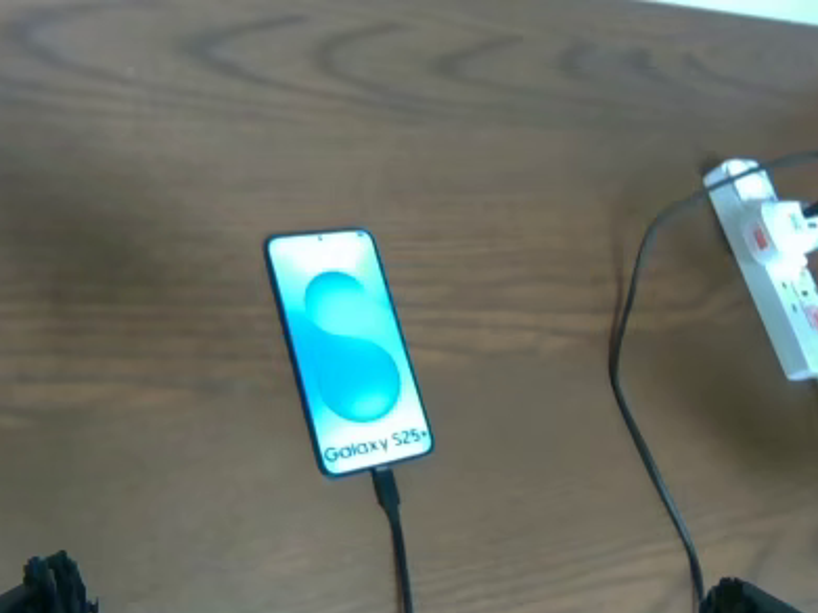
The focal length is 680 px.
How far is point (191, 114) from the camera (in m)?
0.45
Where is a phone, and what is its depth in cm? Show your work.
Location: (362, 406)
Endpoints: (319, 233), (379, 466)
Size in the image = √((379 − 319)² + (466 − 233)²) = 241 px
True size ≈ 15.6 cm
Depth = focal length × true size / size in the image = 680 × 15.6 / 241 = 44.0 cm
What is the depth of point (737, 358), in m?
0.57
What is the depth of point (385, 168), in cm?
49.4
